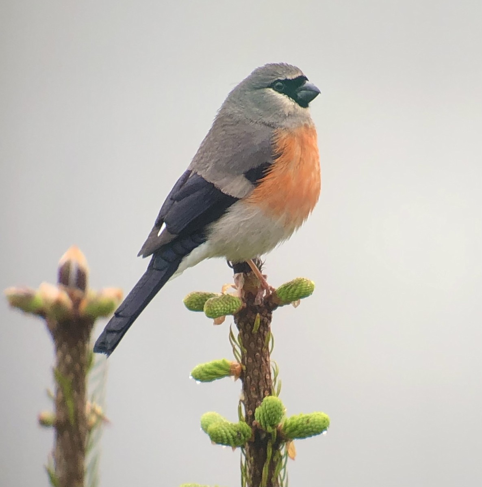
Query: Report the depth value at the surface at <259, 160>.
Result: 14.6 inches.
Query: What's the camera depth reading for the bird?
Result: 14.5 inches.
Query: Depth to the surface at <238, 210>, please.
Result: 14.6 inches.
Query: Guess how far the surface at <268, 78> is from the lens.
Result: 15.4 inches.
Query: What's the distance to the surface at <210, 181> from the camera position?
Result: 14.4 inches.
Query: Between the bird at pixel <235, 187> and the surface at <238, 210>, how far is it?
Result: 0.4 inches.
